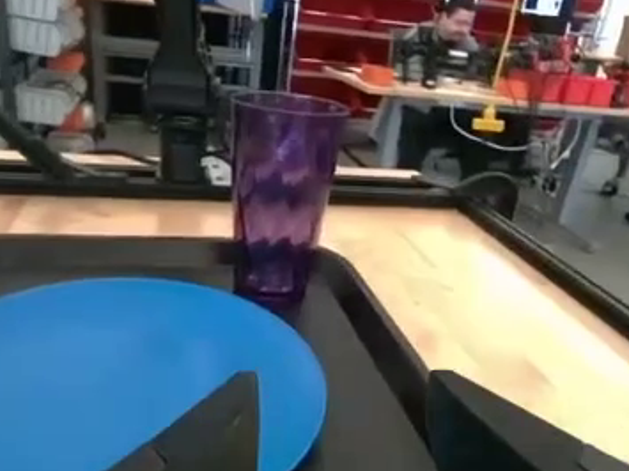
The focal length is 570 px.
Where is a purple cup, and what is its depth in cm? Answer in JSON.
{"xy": [284, 185], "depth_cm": 41.5}
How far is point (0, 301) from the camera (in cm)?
37.3
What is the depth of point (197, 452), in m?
0.071
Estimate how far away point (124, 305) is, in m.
0.406
